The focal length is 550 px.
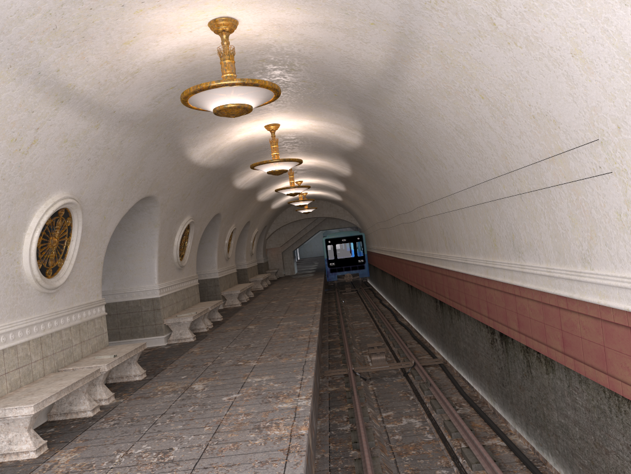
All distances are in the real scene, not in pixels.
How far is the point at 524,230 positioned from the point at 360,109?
3.48 metres

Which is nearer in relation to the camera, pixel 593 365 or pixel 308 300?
pixel 593 365

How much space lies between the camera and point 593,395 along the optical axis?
4.82 meters

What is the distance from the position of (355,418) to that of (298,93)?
4.89 metres

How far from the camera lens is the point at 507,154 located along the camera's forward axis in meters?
5.29

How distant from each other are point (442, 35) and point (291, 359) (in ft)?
17.4

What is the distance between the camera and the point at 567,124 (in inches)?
156

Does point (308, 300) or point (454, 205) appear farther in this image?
point (308, 300)

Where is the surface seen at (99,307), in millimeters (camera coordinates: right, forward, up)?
(-3236, 8188, -1048)

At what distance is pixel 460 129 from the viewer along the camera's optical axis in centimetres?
602

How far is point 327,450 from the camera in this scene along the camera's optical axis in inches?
283

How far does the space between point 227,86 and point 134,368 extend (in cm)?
485

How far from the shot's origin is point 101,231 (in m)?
8.11

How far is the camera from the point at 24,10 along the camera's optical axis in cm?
408

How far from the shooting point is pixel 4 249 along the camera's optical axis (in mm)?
5751

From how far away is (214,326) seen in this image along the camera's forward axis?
42.6ft

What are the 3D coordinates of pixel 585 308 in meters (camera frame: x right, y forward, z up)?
(2.26, 4.56, -0.60)

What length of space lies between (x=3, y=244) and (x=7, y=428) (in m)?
1.84

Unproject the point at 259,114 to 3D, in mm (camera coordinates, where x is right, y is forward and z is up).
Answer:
(-968, 9383, 2100)

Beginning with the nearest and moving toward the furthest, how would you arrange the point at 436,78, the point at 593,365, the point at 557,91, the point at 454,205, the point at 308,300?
the point at 557,91
the point at 593,365
the point at 436,78
the point at 454,205
the point at 308,300

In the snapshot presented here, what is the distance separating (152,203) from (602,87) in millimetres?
8320

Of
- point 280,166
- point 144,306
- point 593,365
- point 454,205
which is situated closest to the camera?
point 593,365
